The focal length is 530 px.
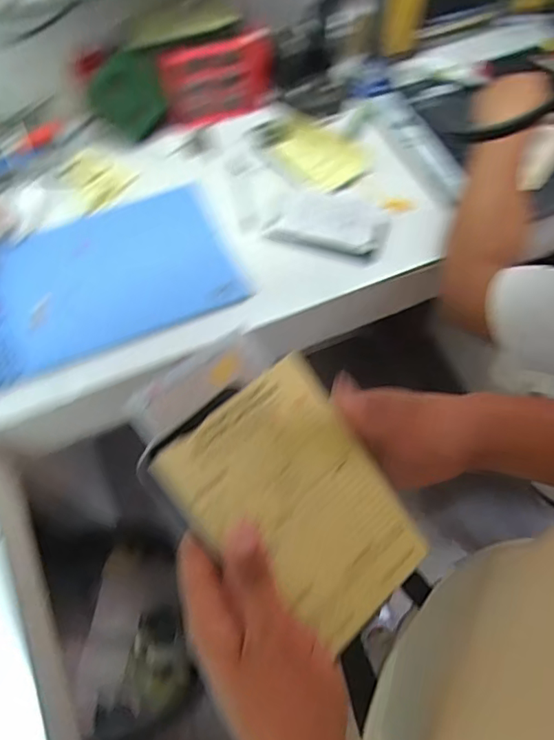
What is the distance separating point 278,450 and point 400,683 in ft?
0.543

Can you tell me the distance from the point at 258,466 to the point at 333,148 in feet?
2.071

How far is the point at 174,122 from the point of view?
78.7cm

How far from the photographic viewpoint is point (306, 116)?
80.4 centimetres

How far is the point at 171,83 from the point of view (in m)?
0.732

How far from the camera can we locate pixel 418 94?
89.1 cm

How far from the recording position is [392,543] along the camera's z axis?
12.97 inches

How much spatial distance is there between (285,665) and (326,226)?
1.980 feet

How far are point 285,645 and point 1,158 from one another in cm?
72.9

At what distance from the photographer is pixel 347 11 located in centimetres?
79.3

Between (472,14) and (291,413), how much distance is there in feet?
2.946

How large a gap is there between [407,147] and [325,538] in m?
0.698

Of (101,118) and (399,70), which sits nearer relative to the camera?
(101,118)

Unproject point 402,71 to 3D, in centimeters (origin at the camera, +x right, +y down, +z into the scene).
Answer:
(20.2, -48.4, 86.8)

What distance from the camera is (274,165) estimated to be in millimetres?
791

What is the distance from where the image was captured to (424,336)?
3.856 ft

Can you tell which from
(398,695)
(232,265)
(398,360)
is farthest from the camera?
(398,360)

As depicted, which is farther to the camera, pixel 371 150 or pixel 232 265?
pixel 371 150

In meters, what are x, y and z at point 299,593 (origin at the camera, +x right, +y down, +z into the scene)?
(0.013, 0.126, 0.300)

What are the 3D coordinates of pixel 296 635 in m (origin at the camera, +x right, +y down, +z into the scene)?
(0.009, 0.128, 0.256)

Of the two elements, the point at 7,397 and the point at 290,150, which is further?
the point at 290,150

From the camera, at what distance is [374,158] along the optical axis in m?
0.815

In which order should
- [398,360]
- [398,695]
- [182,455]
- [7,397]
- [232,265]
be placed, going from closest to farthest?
[182,455], [398,695], [7,397], [232,265], [398,360]
